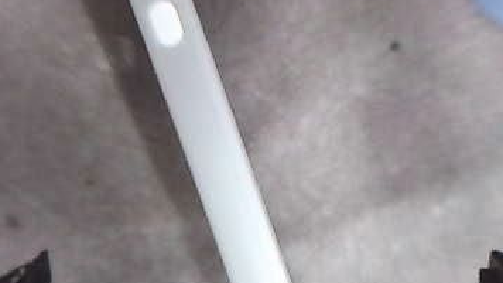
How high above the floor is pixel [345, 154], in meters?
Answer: 0.000 m
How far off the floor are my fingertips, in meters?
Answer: 0.089 m
